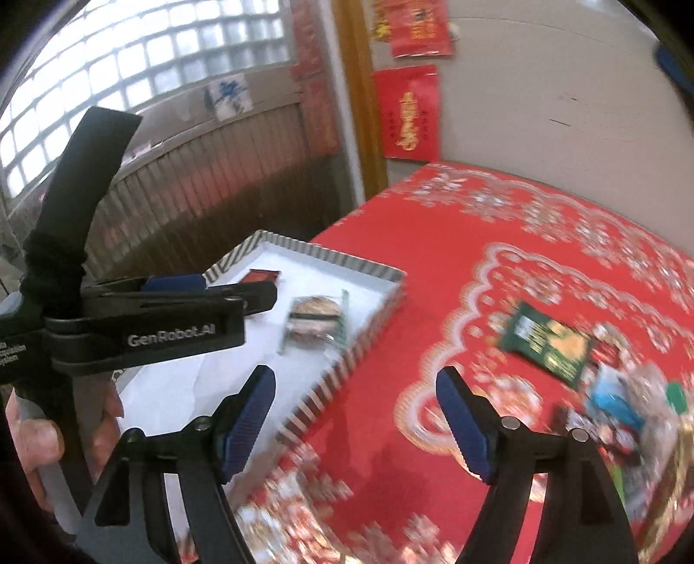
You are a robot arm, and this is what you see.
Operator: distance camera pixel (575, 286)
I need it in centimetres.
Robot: 24.5 cm
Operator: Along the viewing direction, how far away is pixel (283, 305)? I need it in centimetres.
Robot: 28.8 cm
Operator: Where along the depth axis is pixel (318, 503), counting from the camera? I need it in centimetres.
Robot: 14.8 cm
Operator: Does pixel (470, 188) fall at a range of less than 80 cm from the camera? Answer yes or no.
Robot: yes
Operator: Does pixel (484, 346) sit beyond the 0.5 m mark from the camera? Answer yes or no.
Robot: no
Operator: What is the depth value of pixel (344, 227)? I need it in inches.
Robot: 15.5 in
